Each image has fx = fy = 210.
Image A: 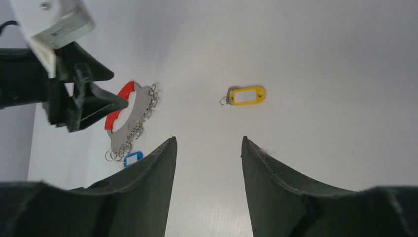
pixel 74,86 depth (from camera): 9.2 inches
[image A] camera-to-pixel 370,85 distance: 8.5 inches
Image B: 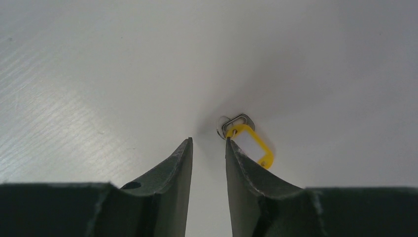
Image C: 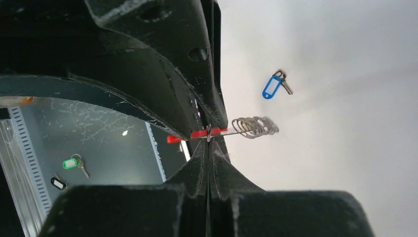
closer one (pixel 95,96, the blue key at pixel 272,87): pixel 95,96
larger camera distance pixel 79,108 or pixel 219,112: pixel 79,108
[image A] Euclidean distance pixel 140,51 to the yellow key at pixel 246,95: 9.2 inches
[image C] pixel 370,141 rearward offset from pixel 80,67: 12.7 inches
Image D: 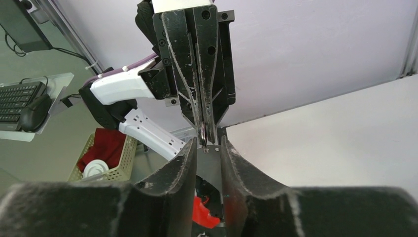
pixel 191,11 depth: 7.4 inches
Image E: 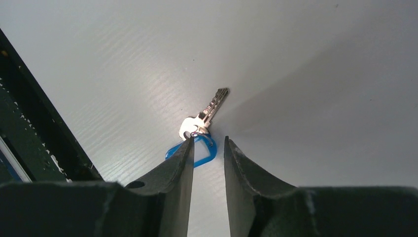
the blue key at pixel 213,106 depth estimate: 6.2 inches
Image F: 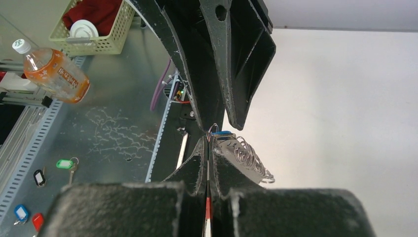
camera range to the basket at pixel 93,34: 26.9 inches
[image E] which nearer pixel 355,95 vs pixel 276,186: pixel 276,186
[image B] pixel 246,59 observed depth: 6.0 inches
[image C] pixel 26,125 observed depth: 21.7 inches
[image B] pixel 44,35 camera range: 5.1 inches
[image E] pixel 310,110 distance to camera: 5.6 inches
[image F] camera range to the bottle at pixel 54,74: 20.9 inches
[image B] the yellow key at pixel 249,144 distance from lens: 6.7 inches
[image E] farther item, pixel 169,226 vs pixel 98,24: pixel 98,24
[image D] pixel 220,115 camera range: 8.6 inches
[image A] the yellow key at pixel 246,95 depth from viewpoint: 11.1 inches
